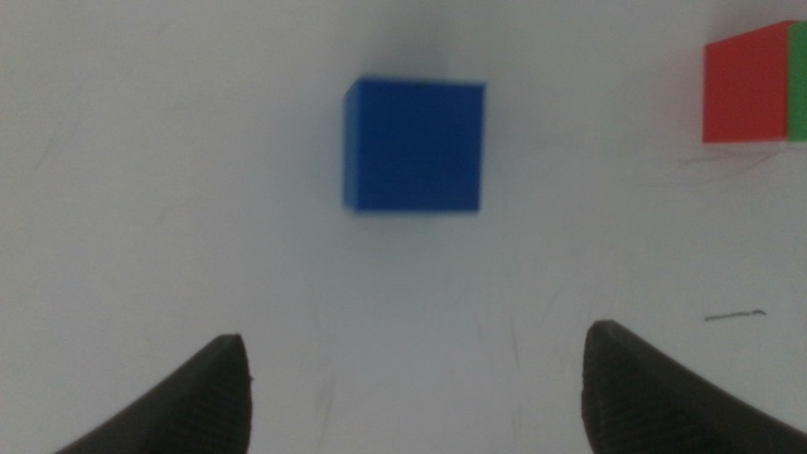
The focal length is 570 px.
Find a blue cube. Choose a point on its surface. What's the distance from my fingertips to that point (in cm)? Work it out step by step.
Where the fingertips would meet: pixel (422, 376), depth ≈ 11.9 cm
Blue cube: pixel (412, 119), depth ≈ 22.8 cm
Forward = object depth - fingertip depth = 22.8 - 11.9 = 10.9 cm
Right of the fingertips ≈ 0.0 cm
Down from the fingertips ≈ -7.4 cm
Distance = √(forward² + right² + down²) = √(10.9² + 0.0² + (-7.4)²) = 13.2 cm
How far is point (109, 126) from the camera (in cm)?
24.6
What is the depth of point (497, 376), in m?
0.289
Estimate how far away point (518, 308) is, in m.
0.291
